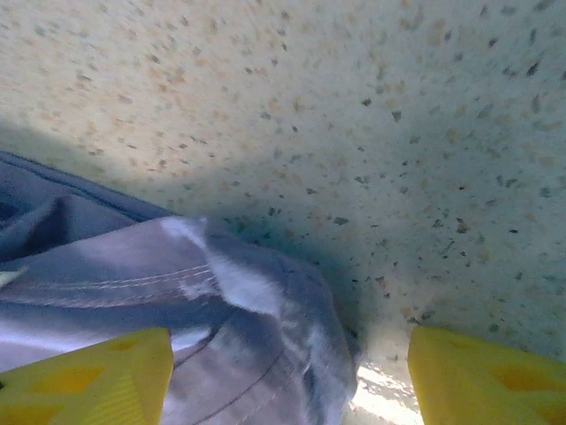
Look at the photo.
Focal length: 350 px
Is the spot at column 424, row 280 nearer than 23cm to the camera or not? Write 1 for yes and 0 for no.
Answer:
1
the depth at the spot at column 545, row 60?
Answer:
7.4cm
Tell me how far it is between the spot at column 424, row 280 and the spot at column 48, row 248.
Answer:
13.7cm
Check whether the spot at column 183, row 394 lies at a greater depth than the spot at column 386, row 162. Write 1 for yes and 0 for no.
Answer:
1
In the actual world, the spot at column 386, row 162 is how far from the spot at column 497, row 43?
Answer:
3.5cm
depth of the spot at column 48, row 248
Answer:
13.4cm
